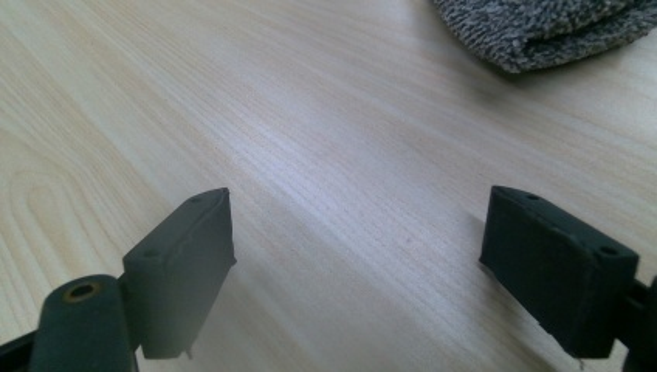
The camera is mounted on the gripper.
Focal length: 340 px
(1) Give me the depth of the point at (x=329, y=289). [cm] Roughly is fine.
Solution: 10
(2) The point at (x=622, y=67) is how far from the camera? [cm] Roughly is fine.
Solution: 13
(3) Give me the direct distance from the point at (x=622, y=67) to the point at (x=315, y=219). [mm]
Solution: 130
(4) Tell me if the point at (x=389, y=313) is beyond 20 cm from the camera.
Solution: No
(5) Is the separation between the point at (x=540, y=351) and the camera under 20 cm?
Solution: Yes
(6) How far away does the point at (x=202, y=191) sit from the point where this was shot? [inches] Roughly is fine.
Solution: 5
